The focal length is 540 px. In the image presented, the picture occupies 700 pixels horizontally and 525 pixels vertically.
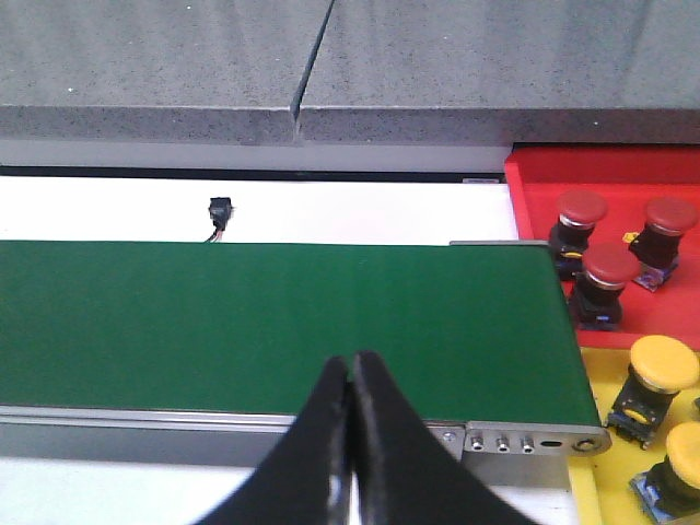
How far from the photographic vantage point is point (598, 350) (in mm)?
390

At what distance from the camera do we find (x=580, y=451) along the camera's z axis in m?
0.32

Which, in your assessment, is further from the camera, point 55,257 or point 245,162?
point 245,162

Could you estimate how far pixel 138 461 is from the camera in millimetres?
377

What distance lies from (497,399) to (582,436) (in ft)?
0.16

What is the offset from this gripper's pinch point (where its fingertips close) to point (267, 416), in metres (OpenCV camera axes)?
(-0.051, 0.068, 0.209)

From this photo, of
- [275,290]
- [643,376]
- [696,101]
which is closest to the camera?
[643,376]

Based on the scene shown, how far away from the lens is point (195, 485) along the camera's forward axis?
0.37 meters

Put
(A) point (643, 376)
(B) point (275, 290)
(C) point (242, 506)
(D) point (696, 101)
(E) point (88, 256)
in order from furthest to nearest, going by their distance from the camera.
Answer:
(D) point (696, 101)
(E) point (88, 256)
(B) point (275, 290)
(A) point (643, 376)
(C) point (242, 506)

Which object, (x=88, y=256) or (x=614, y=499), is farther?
(x=88, y=256)

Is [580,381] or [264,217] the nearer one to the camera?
[580,381]

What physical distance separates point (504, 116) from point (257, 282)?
0.958 feet

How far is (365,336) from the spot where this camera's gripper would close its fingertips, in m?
0.24

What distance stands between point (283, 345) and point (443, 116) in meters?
0.29

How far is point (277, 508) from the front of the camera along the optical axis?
0.06 m

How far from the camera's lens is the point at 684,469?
0.28 m

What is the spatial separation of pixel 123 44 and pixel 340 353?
53.1 centimetres

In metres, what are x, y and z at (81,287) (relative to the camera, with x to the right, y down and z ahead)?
(-0.199, 0.028, 0.408)

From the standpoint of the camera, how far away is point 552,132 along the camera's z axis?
0.53 metres

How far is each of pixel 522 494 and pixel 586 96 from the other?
368mm

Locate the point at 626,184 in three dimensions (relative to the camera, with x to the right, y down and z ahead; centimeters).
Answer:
(29.1, -6.8, 56.6)

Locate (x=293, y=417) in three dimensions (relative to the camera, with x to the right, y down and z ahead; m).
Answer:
(-0.032, 0.100, 0.322)

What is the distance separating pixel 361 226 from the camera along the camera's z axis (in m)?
0.55

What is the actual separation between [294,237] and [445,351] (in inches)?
9.36

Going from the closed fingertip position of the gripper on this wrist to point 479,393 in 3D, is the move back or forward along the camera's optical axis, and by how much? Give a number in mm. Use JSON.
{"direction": "forward", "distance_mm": 209}

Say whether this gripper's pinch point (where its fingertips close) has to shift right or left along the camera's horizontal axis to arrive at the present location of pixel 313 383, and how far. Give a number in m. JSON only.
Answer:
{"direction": "left", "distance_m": 0.024}

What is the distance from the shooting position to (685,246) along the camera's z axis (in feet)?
1.63
